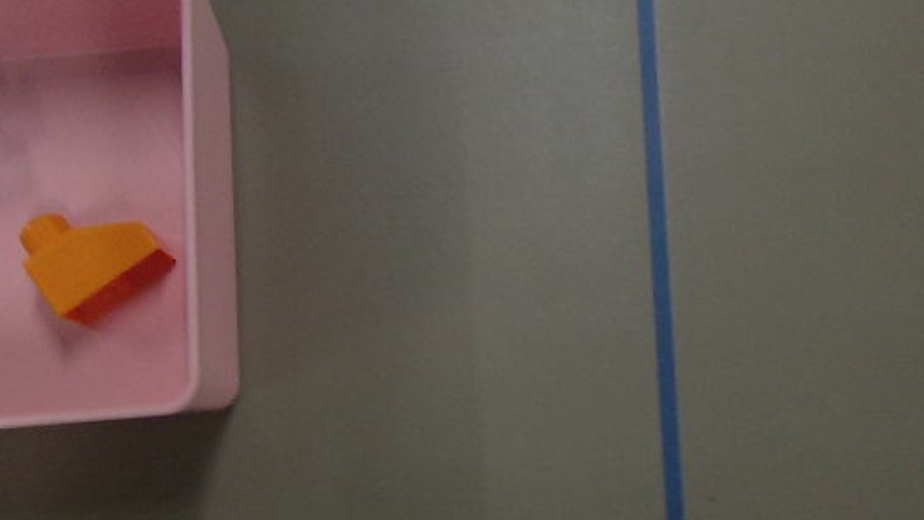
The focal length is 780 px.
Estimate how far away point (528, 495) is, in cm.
42.9
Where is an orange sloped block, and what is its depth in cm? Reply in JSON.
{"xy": [85, 268], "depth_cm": 41.4}
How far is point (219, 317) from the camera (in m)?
0.395
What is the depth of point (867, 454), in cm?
43.5
